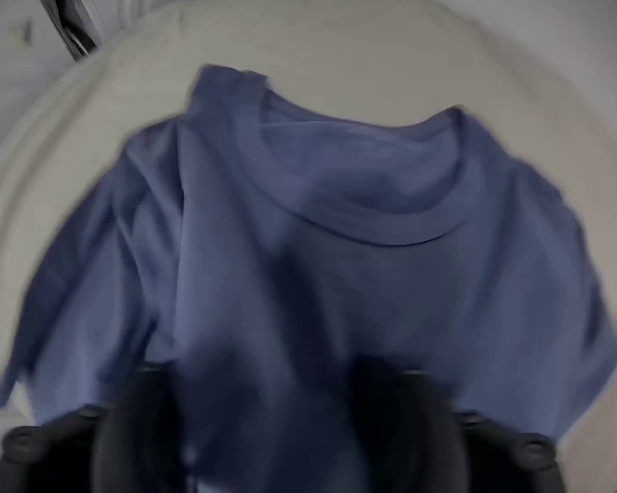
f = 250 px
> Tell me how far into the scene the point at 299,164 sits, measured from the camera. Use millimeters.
120
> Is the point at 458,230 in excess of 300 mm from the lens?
No
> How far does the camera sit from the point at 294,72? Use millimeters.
161
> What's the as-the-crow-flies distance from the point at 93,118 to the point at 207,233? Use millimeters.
239
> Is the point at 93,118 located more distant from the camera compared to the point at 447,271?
Yes
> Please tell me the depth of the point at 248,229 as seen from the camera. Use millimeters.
105
